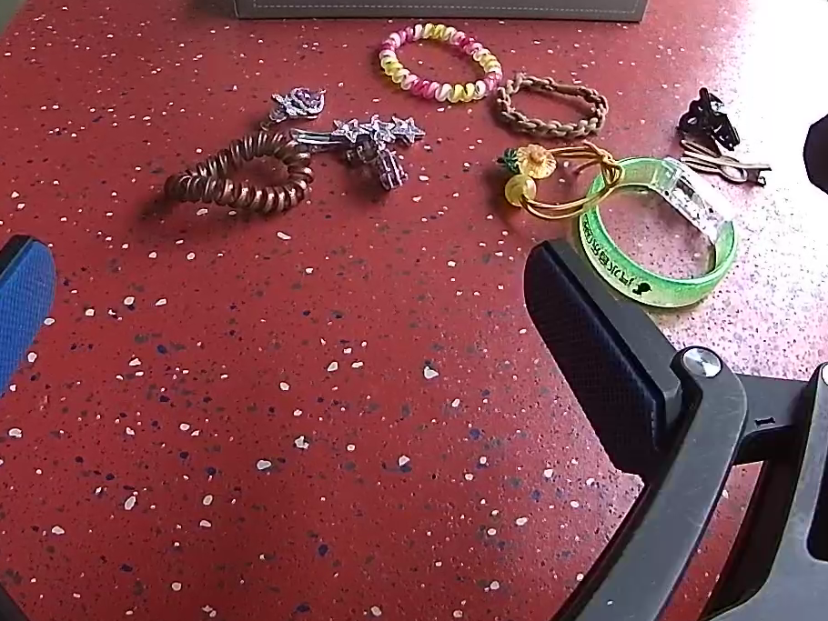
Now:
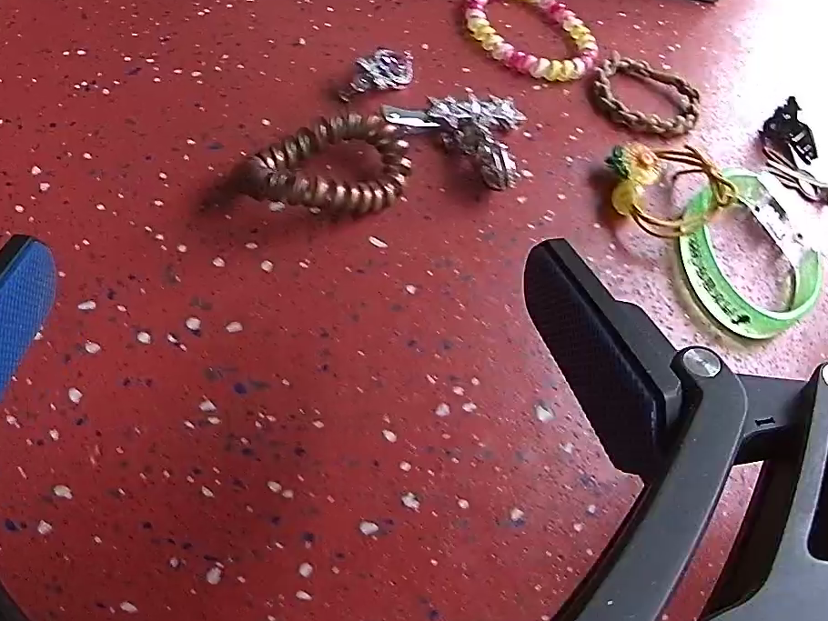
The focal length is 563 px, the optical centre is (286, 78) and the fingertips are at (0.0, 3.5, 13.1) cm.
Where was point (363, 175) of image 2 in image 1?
[271, 183]
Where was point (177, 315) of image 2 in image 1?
[117, 295]
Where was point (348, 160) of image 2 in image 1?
[262, 174]
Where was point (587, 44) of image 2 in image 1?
[492, 68]
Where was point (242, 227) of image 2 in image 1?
[173, 229]
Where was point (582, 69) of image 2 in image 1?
[484, 90]
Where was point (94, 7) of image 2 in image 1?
[66, 72]
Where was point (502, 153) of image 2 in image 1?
[394, 160]
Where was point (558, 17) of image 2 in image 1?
[467, 50]
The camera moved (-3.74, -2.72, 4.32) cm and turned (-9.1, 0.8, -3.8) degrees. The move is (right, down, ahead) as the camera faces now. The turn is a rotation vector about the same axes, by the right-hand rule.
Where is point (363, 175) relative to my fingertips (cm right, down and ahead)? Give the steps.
Same point in image 1: (271, 183)
Lens distortion: small
With the camera's turn undone = (271, 183) rotated by (9.1, -0.8, 3.8) degrees = (260, 91)
Disparity in x = 260 - 363 = -103 px
Pixels from centre = 260 - 286 = -26 px
Depth = (focal length · move right - pixels from centre · move ahead) / disparity = (563 · (-3.74) - (-26) · 4.32) / (-103) = (-2105.62 - (-112.32)) / (-103) = -1993.3 / (-103) = 19.4 cm
Right of the camera = (x - centre x) · depth / focal length = (363 - 286) · 19.4 / 563 = 2.7 cm
Down from the camera = (y - centre y) · depth / focal length = (175 - 78) · 19.4 / 563 = 3.3 cm
From the fingertips = (right, down, depth) - fingertips = (2.7, 3.3, 19.4) - (0.0, 3.5, 13.1) = (2.7, -0.2, 6.3) cm
Between the fingers? no
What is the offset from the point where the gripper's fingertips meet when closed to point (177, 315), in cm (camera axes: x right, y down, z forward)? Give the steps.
Same point in image 1: (117, 295)
Lens distortion: large, but it has little effect on this depth
With the camera's turn undone = (117, 295) rotated by (9.1, -0.8, 3.8) degrees = (106, 187)
Disparity in y = 187 - 315 = -128 px
Pixels from centre = 187 - 78 = 109 px
Depth = (focal length · move down - pixels from centre · move ahead) / disparity = (563 · (-2.72) - 109 · 4.32) / (-128) = (-1531.36 - 470.88) / (-128) = -2002.24 / (-128) = 15.6 cm
Right of the camera ≈ -3.3 cm
Down from the camera ≈ 7.1 cm
From the fingertips = (right, down, depth) - fingertips = (-3.3, 7.1, 15.6) - (0.0, 3.5, 13.1) = (-3.3, 3.6, 2.5) cm
Between the fingers? no
